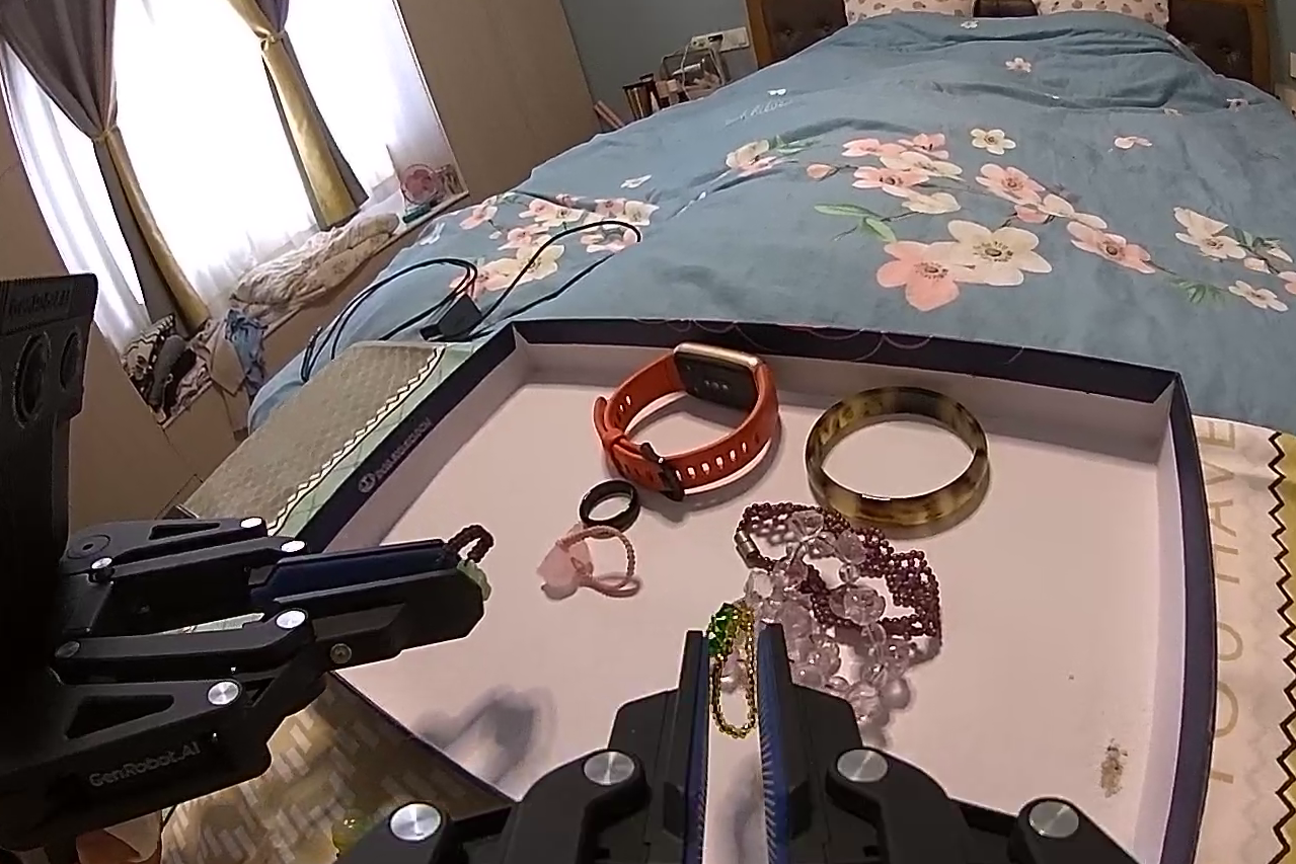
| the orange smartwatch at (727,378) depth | 23.5 centimetres |
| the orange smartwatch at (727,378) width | 6.5 centimetres |
